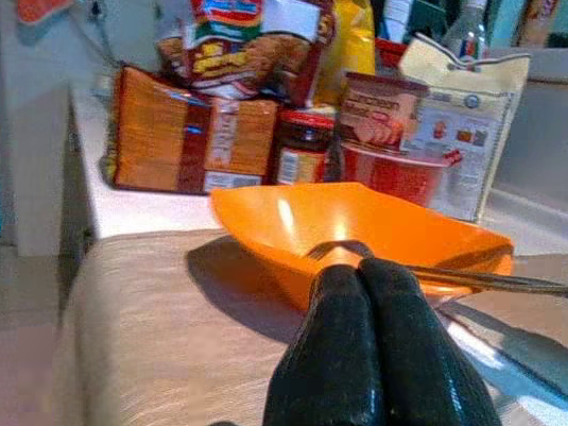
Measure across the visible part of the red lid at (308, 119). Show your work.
Physical size ~ 5.7 cm
Opposite edges: (282, 114), (333, 124)
Size in pixels = sqrt((333 - 282)**2 + (124 - 114)**2) = 52 px
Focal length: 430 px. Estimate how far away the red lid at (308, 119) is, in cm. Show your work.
Depth = focal length * physical size / size in pixels = 430 * 5.7 / 52 = 47.1 cm
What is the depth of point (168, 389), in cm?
19.2
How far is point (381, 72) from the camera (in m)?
0.589
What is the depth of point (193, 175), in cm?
47.1
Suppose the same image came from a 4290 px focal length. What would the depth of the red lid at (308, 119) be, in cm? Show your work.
Depth = focal length * physical size / size in pixels = 4290 * 5.7 / 52 = 470.2 cm
